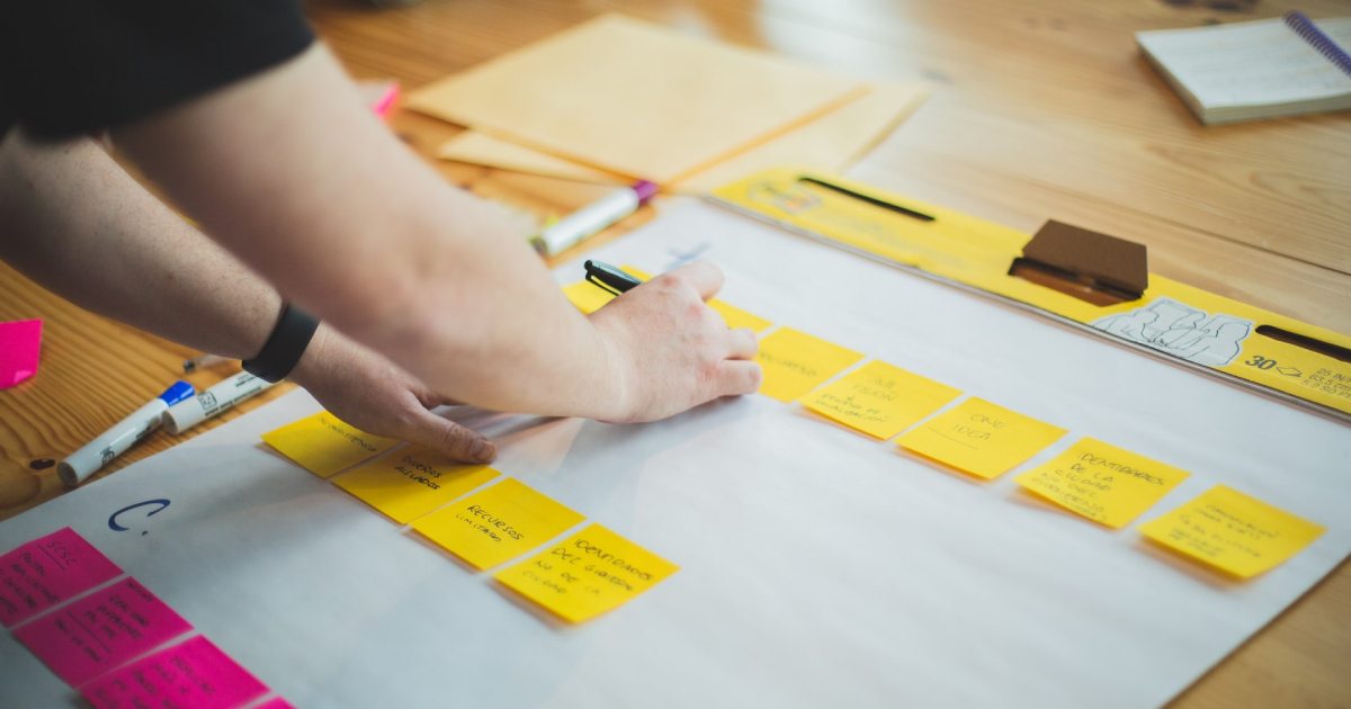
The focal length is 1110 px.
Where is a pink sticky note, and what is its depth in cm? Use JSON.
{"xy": [101, 630], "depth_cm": 53.9}
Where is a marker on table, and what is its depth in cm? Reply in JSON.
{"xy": [121, 437], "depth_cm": 65.2}
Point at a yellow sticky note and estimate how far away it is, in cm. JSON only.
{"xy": [1234, 532], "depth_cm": 53.6}
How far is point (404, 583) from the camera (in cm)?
55.3
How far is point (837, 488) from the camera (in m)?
0.585
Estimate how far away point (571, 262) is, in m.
0.830
